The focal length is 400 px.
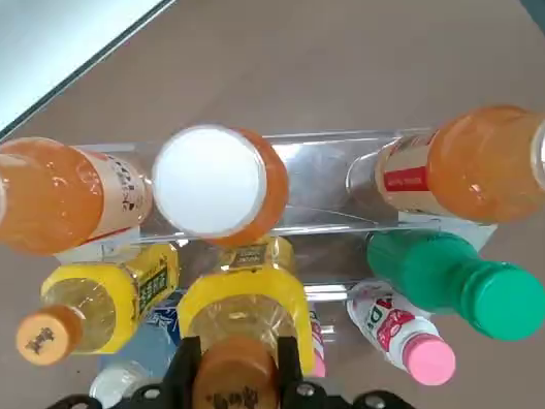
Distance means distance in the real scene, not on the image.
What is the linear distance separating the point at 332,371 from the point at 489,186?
0.404m

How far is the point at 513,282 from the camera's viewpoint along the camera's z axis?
0.745 feet

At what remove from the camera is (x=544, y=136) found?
0.154 m

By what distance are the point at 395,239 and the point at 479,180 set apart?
16.4cm

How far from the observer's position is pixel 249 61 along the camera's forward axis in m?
0.515

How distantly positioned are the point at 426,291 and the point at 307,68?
331 mm

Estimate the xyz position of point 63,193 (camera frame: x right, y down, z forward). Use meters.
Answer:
(-0.104, -0.005, 0.196)

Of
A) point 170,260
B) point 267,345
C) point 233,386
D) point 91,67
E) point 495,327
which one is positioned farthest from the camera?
point 91,67

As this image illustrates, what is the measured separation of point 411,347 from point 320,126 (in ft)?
0.963

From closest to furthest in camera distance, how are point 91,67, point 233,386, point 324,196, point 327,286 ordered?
point 233,386 < point 324,196 < point 327,286 < point 91,67

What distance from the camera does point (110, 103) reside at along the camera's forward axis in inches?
20.21

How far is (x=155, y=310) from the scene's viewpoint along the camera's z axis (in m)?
0.402

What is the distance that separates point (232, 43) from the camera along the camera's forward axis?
514 mm

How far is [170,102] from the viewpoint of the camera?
514mm

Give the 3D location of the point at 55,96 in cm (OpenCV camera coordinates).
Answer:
(-28.2, -14.0, 51.3)

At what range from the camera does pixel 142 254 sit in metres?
0.330

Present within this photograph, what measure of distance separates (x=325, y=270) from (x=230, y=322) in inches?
11.79

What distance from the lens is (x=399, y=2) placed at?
51.6cm

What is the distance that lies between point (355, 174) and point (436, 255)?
8.7cm

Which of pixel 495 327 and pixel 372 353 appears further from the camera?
pixel 372 353

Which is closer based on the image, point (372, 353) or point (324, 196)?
point (324, 196)

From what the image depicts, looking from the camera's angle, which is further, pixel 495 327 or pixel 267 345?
pixel 495 327

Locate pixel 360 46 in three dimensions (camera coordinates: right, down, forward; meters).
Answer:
(0.113, -0.201, 0.517)
